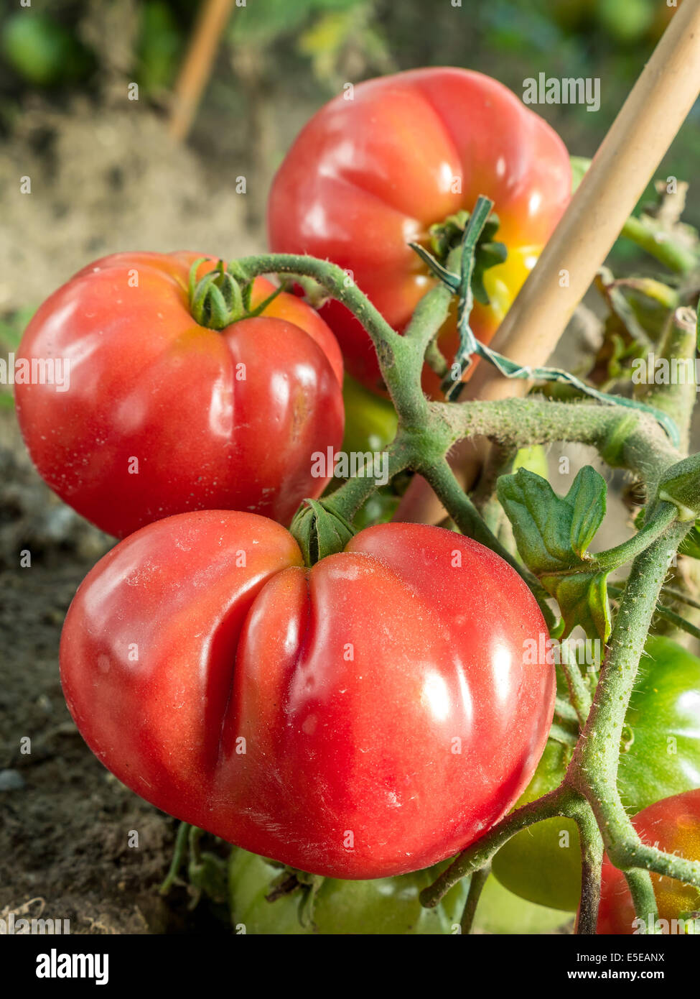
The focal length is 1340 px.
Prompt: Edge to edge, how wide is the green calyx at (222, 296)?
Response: Roughly 0.8 inches

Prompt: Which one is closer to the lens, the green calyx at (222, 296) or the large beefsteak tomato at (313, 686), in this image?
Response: The large beefsteak tomato

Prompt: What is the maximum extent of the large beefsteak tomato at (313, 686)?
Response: Roughly 4.0 inches

